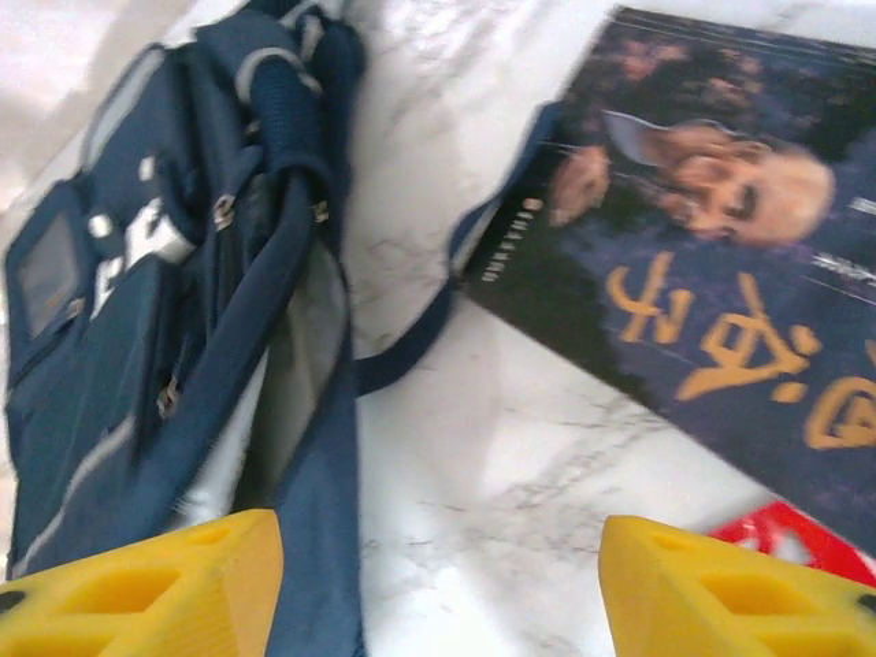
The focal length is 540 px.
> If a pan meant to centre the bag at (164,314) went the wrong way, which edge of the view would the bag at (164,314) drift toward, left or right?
Left.
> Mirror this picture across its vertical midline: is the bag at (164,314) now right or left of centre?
Right.
